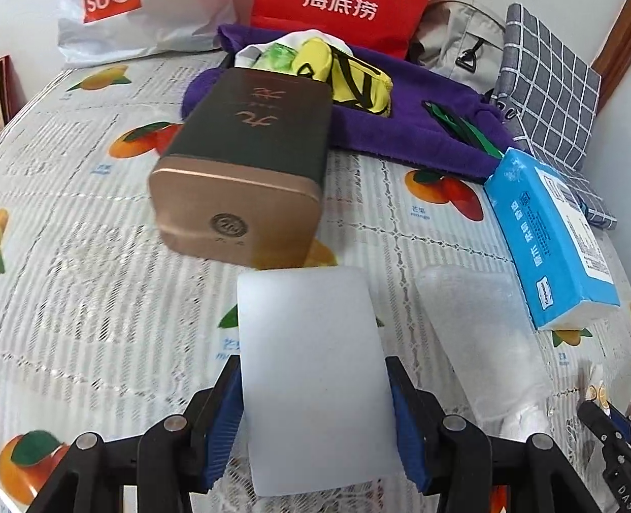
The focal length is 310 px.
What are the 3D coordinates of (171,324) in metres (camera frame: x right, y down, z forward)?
(-0.072, 0.033, 0.142)

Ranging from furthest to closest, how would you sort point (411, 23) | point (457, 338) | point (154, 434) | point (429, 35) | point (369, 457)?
point (429, 35)
point (411, 23)
point (457, 338)
point (369, 457)
point (154, 434)

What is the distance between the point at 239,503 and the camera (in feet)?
0.34

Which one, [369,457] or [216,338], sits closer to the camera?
[369,457]

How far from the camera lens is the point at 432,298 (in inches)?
7.38

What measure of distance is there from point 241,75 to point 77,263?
0.16 m

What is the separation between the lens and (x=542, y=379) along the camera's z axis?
0.559 ft

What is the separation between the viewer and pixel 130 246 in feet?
0.53

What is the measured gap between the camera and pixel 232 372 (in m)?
0.09

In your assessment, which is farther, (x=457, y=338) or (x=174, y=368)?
(x=457, y=338)

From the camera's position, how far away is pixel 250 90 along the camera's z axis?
0.17 meters

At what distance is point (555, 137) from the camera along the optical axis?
0.38 metres

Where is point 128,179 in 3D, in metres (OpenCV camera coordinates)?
(-0.132, -0.057, 0.188)

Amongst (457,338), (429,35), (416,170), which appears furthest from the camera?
(429,35)

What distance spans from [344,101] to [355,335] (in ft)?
0.72

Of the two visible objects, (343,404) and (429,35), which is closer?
(343,404)

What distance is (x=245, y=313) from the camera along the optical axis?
10.2 cm

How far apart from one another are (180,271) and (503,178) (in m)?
0.28

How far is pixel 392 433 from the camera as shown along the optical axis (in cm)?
8.7

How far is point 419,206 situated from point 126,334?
0.22 m

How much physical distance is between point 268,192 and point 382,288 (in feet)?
0.31

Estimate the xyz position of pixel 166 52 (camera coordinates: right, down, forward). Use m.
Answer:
(-0.194, -0.276, 0.313)

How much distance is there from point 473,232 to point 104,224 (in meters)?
0.28
